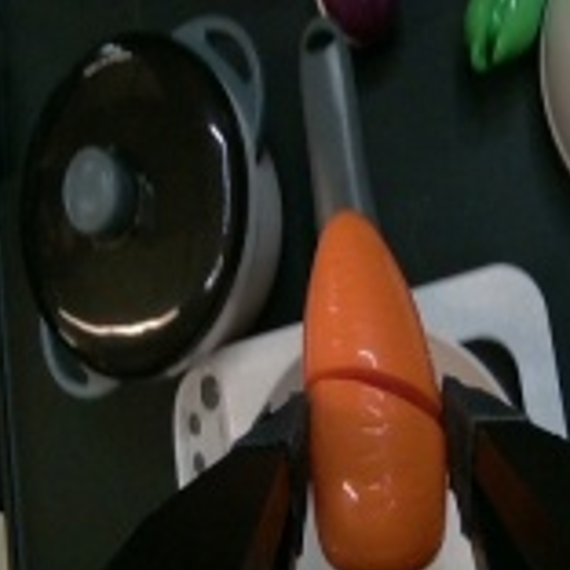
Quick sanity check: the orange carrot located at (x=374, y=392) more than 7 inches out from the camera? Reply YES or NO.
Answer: NO
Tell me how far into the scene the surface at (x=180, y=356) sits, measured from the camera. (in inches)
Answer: 9.6 inches
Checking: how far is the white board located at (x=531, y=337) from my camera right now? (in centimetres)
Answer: 22.5 centimetres
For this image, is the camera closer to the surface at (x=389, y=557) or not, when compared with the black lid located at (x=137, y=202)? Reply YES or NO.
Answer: YES
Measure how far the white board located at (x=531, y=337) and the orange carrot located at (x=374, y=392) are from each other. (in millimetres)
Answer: 126 millimetres
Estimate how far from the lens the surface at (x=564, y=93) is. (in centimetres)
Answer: 22.2 centimetres
